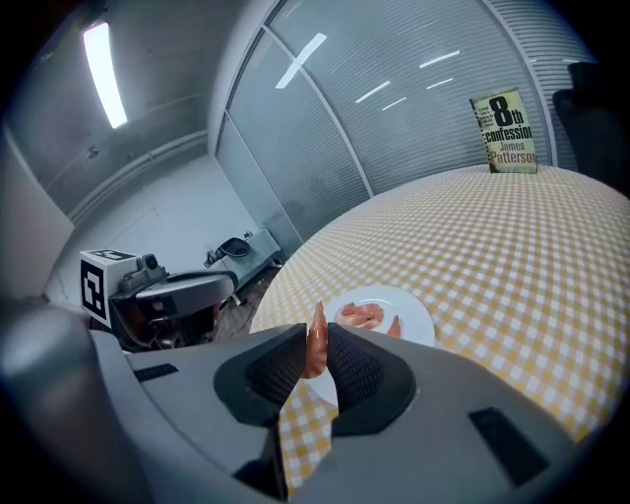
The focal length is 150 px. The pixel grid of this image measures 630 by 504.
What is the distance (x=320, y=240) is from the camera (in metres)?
0.541

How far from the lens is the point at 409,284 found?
0.605 ft

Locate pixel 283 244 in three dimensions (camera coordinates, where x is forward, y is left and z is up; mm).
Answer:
(2299, 502, 97)

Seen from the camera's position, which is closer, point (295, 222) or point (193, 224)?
point (295, 222)

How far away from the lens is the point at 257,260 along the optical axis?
2242mm

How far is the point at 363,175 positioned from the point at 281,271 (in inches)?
32.15

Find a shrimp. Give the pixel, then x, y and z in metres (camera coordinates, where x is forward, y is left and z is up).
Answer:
(316,343), at (0.100, 0.000, -0.069)

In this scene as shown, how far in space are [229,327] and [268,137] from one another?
7.506 feet

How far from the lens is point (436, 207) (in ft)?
1.027

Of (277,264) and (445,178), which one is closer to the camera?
(445,178)

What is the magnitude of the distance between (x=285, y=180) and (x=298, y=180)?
0.602 ft

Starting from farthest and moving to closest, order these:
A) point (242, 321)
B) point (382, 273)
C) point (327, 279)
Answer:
point (242, 321)
point (327, 279)
point (382, 273)

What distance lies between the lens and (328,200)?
1211 millimetres

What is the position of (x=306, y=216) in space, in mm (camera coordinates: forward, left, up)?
(1522, 98, 362)

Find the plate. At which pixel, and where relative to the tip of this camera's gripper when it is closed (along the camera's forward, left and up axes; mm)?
(418,313), offset (29, -118, -15)

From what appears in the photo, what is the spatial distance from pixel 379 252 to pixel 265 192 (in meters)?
1.798

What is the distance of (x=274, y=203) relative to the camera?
1765mm

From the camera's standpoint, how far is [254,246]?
2211 millimetres

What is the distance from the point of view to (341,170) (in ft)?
3.192
